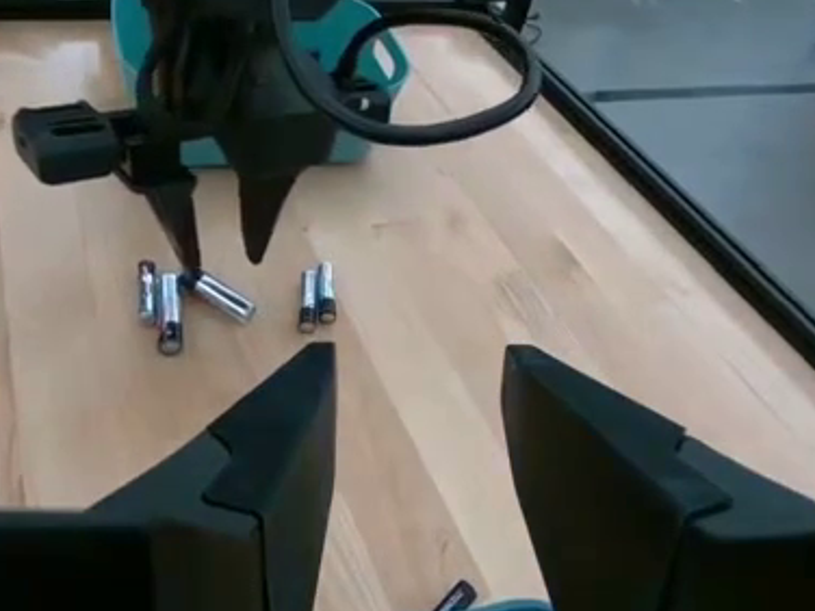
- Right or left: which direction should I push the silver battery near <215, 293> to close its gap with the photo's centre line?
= right
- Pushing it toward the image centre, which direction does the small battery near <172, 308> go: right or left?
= right
